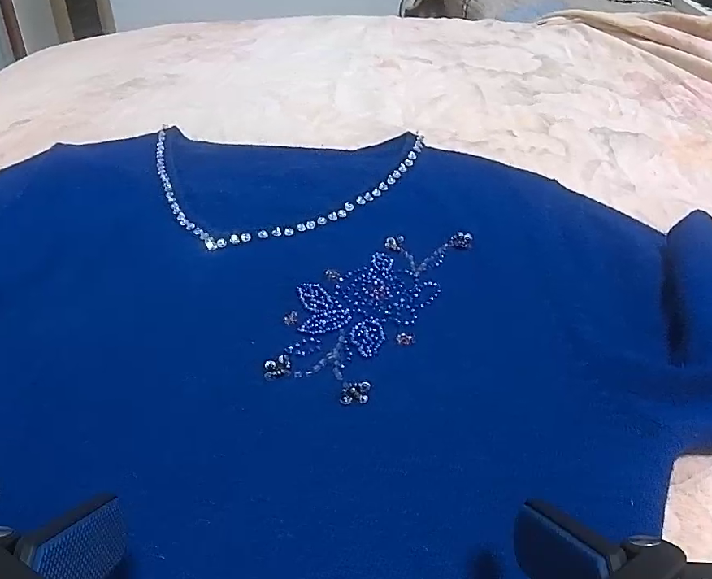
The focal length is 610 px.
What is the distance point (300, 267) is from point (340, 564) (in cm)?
15.3

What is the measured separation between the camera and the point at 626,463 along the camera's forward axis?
0.185 m

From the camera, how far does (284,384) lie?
0.227m

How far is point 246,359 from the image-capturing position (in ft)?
0.783

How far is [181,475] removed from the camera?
0.638 ft

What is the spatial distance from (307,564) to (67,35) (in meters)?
1.359

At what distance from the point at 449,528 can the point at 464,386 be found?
0.198 feet

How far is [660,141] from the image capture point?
393mm

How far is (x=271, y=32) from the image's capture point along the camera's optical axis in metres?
0.661

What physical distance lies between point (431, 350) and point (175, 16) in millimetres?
1455

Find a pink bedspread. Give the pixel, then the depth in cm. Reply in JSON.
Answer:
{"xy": [498, 83], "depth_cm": 48.6}

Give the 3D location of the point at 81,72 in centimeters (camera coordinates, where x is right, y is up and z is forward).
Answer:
(-31.0, 25.8, 62.0)

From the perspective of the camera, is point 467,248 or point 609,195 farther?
point 609,195

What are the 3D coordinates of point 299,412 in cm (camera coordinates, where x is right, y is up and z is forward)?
(-2.0, -4.4, 21.5)

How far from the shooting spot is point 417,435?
0.666 ft

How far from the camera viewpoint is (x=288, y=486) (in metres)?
0.189

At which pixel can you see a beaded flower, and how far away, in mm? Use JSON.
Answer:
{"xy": [366, 308], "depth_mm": 260}

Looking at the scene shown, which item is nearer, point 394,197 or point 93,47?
point 394,197
